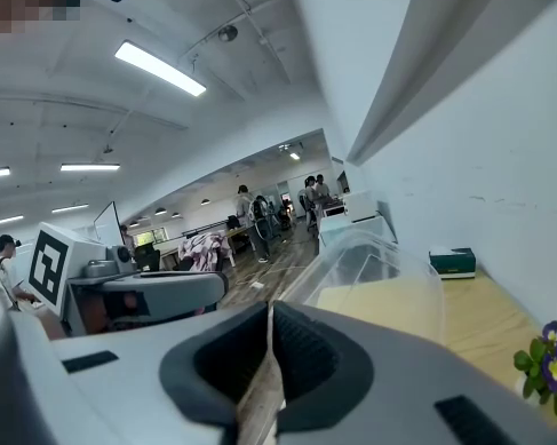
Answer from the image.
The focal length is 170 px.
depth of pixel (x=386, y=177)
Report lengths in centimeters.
about 131cm
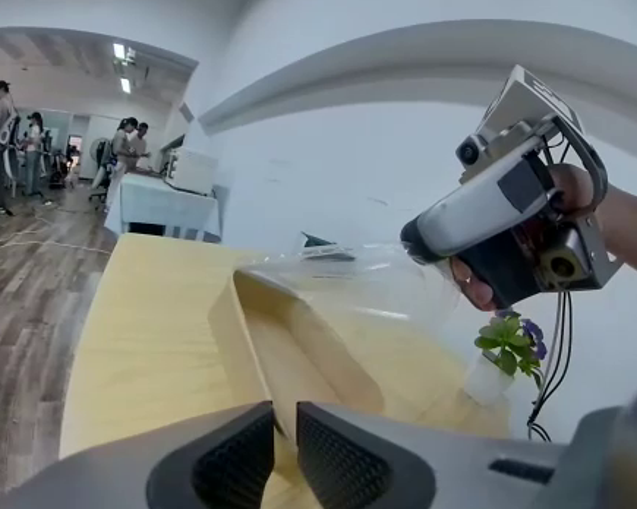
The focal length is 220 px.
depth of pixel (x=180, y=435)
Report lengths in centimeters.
about 5cm
